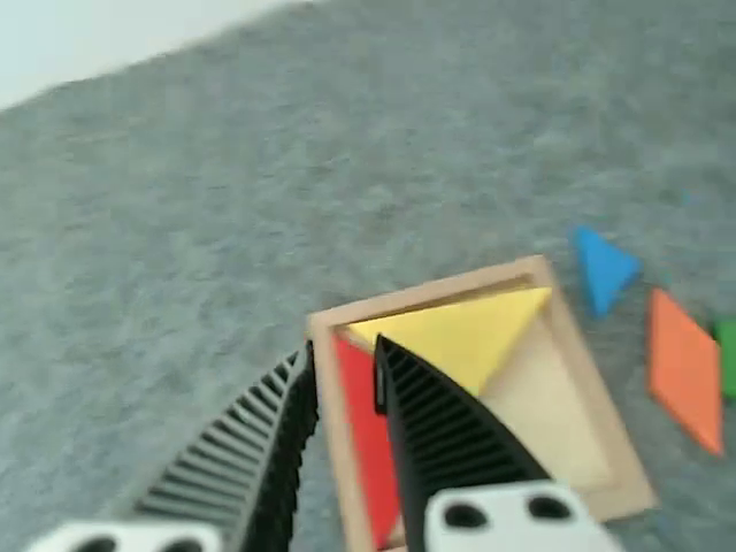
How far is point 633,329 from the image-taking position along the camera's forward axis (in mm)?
222

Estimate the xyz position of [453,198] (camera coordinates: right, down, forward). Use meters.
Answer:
(0.044, -0.041, 0.261)

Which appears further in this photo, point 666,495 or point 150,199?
point 150,199

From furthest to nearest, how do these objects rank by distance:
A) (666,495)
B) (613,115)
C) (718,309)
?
(613,115) > (718,309) > (666,495)

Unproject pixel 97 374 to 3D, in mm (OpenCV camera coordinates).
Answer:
(-130, 46, 251)

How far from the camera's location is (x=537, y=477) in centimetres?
8.0

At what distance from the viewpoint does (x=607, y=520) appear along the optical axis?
0.196 meters

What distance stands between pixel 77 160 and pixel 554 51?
0.287 meters

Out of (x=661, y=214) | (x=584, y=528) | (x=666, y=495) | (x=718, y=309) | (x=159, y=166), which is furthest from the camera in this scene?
(x=159, y=166)

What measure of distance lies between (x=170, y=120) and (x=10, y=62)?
12.3 centimetres

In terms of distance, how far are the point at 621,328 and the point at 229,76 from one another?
266 millimetres

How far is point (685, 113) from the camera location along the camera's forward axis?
0.263m

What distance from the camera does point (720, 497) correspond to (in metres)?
0.193

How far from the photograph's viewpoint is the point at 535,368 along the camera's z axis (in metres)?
0.219

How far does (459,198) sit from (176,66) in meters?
0.212

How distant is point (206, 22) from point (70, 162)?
0.127 meters

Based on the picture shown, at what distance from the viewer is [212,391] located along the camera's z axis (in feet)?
0.783

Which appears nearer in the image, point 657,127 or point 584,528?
point 584,528

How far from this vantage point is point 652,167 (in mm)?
252

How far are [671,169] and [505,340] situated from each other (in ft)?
0.393

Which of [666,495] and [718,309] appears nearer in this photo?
[666,495]

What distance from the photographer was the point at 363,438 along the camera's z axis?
0.711 ft

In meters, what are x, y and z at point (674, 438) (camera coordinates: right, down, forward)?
(0.120, 0.062, 0.203)
